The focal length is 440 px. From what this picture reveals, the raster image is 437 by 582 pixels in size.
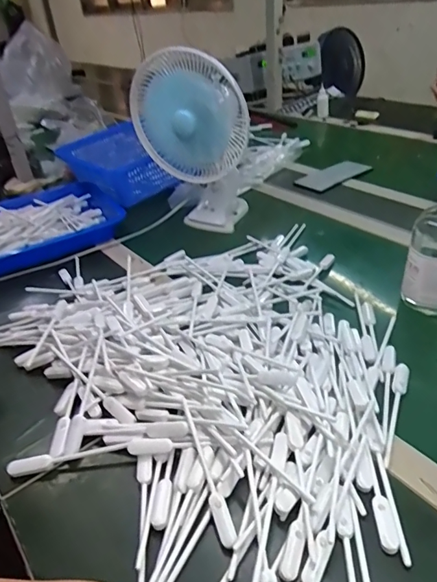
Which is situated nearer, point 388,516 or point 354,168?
point 388,516

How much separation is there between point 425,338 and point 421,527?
12.37 inches

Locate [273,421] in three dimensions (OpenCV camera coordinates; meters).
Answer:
(0.057, 0.133, 0.449)

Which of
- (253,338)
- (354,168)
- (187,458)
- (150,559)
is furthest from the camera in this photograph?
(354,168)

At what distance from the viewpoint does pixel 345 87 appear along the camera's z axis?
81.00 inches

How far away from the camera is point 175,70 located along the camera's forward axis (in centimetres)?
70.3

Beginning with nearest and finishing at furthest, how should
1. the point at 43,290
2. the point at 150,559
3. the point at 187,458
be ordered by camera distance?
the point at 150,559
the point at 187,458
the point at 43,290

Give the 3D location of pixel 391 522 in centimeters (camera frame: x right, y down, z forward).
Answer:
(14.6, 19.5, 37.0)

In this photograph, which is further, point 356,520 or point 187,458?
point 187,458

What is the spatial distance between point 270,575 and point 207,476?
101mm

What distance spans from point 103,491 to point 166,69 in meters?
0.61

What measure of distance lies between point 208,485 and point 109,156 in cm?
91.6

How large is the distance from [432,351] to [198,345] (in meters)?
0.34

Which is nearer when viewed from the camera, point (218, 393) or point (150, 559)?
point (150, 559)

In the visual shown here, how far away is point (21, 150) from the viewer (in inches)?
44.76

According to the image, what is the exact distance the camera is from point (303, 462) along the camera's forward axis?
1.349 feet

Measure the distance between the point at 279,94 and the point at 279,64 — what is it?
9.7cm

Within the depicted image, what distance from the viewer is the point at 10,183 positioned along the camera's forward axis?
1.14 metres

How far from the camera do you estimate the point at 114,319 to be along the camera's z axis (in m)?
0.58

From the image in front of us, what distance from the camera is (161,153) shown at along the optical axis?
0.83 meters

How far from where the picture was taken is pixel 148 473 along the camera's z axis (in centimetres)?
42.2

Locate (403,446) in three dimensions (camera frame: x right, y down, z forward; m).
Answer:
(0.184, 0.154, 0.437)

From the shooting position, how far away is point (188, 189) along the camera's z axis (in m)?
0.92
